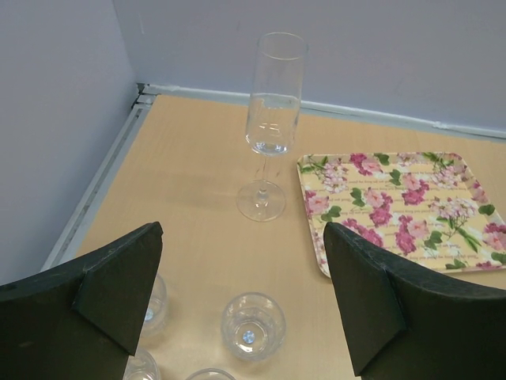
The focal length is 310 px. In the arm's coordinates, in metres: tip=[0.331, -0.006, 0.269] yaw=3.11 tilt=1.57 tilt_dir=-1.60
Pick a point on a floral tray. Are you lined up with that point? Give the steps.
Floral tray: pixel (419, 205)
Spot straight below the gripper: (236, 352)
Offset right in the picture ~ 0.279 m
Offset up in the picture ~ 0.207 m
Picture right, in the arm's axes = (cos(yaw), sin(yaw)) = (cos(3.11), sin(3.11)) = (-1.000, 0.032)
Picture up, in the arm's axes = (-sin(yaw), cos(yaw)) = (-0.032, -1.000)
Move = offset right * picture right + offset up * picture up = 0.279 * (-1.000, 0.032) + 0.207 * (-0.032, -1.000) = (-0.286, -0.198) m
Target = tip + move = (0.331, -0.006) + (-0.286, -0.198) = (0.045, -0.204) m
Distance to move = sqrt((-0.286)**2 + (-0.198)**2) = 0.348 m
Lined up (within 0.02 m)? 0.348 >= 0.02, so no
